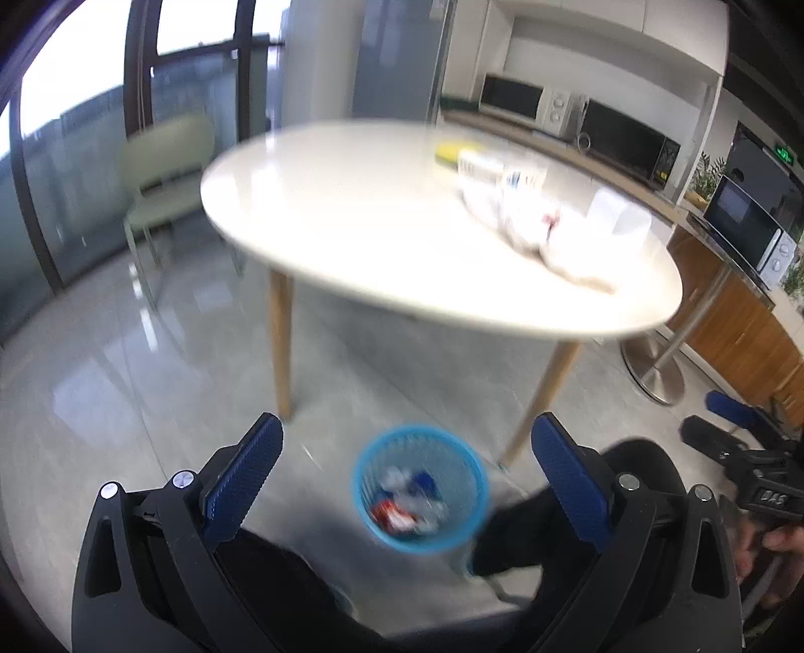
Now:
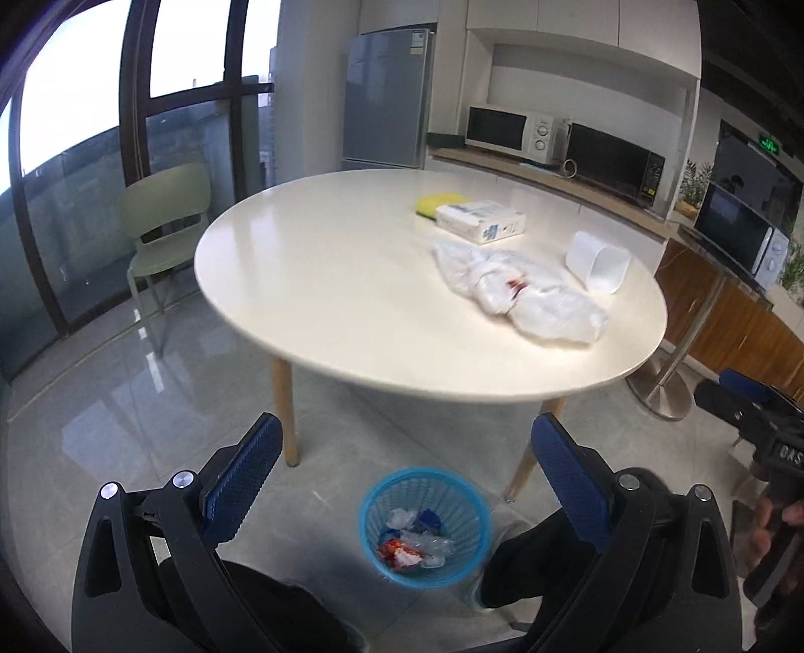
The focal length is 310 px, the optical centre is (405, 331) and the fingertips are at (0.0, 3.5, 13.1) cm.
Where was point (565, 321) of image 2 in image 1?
[595, 262]
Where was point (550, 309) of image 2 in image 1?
[581, 249]
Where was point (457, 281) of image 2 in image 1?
[486, 216]
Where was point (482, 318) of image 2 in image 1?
[513, 252]
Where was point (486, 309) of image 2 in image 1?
[517, 244]
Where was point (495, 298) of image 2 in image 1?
[526, 233]
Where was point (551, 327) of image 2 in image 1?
[583, 266]
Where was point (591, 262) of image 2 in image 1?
[613, 221]
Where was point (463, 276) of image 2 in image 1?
[493, 212]
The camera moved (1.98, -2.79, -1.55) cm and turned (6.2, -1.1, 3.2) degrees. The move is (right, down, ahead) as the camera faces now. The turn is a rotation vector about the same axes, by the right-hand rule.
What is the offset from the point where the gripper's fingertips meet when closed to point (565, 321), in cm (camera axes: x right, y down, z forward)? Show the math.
Match in image 1: (595, 262)
Lens distortion: too large to triangulate
Depth: about 20.1 cm
Right of the camera: about 11.4 cm
Down from the camera: about -0.7 cm
From the fingertips = (right, down, depth) - fingertips = (11.4, -0.7, 20.1) - (0.0, 3.5, 13.1) = (11.4, -4.2, 7.0) cm
Would the fingertips close on that exact spot? no
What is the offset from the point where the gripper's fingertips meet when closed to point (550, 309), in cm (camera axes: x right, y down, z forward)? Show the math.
Match in image 1: (581, 249)
Lens distortion: too large to triangulate
Depth: about 20.0 cm
Right of the camera: about 10.1 cm
Down from the camera: about -1.6 cm
From the fingertips = (right, down, depth) - fingertips = (10.1, -1.6, 20.0) - (0.0, 3.5, 13.1) = (10.1, -5.1, 6.9) cm
Would the fingertips close on that exact spot? no
